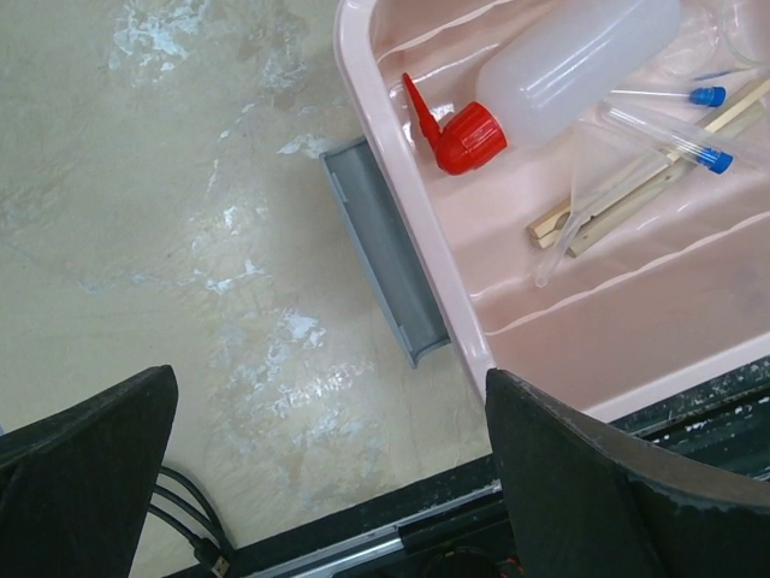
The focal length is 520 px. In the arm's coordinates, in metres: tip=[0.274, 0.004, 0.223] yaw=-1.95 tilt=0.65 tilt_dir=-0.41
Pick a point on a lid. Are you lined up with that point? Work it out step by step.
Lid: pixel (469, 141)
Going straight down, the gripper lands at: (334, 268)
Gap right in the image ≈ 0.077 m
Gap up in the image ≈ 0.081 m
Image right, in the arm's axes = (cos(yaw), sin(yaw)) = (cos(-1.95), sin(-1.95)) = (-0.370, -0.929)
Image up, in the arm's axes = (-sin(yaw), cos(yaw)) = (0.929, -0.370)
Move = gap right * image right + gap up * image up = 0.077 * (-0.370, -0.929) + 0.081 * (0.929, -0.370) = (0.047, -0.102) m
New position = tip + move = (0.274, 0.004) + (0.047, -0.102) = (0.321, -0.098) m
Distance to move = sqrt(0.047^2 + (-0.102)^2) = 0.112 m
Lined up (within 0.02 m)? 0.112 >= 0.02, so no
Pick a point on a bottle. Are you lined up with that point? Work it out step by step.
Bottle: pixel (569, 60)
Going straight down, the gripper lands at: (334, 268)
Gap right in the image ≈ 0.131 m
Gap up in the image ≈ 0.125 m
Image right, in the arm's axes = (cos(yaw), sin(yaw)) = (cos(-1.95), sin(-1.95)) = (-0.370, -0.929)
Image up, in the arm's axes = (-sin(yaw), cos(yaw)) = (0.929, -0.370)
Move = gap right * image right + gap up * image up = 0.131 * (-0.370, -0.929) + 0.125 * (0.929, -0.370) = (0.068, -0.168) m
New position = tip + move = (0.274, 0.004) + (0.068, -0.168) = (0.342, -0.164) m
Distance to move = sqrt(0.068^2 + (-0.168)^2) = 0.181 m
Lined up (within 0.02 m)? 0.181 >= 0.02, so no
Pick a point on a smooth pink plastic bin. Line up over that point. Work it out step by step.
Smooth pink plastic bin: pixel (721, 277)
Going straight down, the gripper lands at: (334, 268)
Gap right in the image ≈ 0.220 m
Gap up in the image ≈ 0.007 m
Image right, in the arm's axes = (cos(yaw), sin(yaw)) = (cos(-1.95), sin(-1.95)) = (-0.370, -0.929)
Image up, in the arm's axes = (-sin(yaw), cos(yaw)) = (0.929, -0.370)
Move = gap right * image right + gap up * image up = 0.220 * (-0.370, -0.929) + 0.007 * (0.929, -0.370) = (-0.075, -0.207) m
New position = tip + move = (0.274, 0.004) + (-0.075, -0.207) = (0.199, -0.203) m
Distance to move = sqrt((-0.075)^2 + (-0.207)^2) = 0.220 m
Lined up before the move (within 0.02 m)? 0.220 >= 0.02, so no
